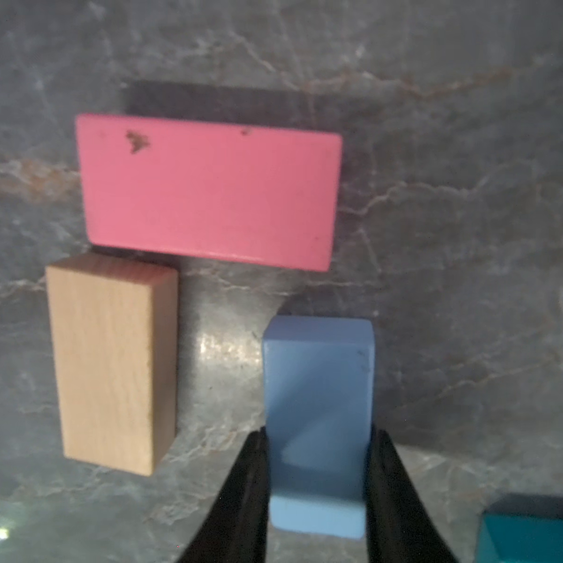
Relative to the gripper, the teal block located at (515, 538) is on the right.
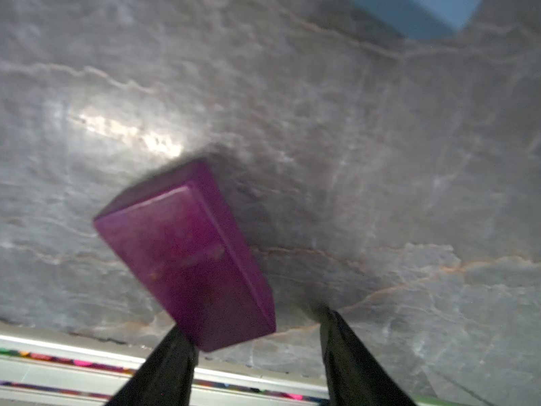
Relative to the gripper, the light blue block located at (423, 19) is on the right.
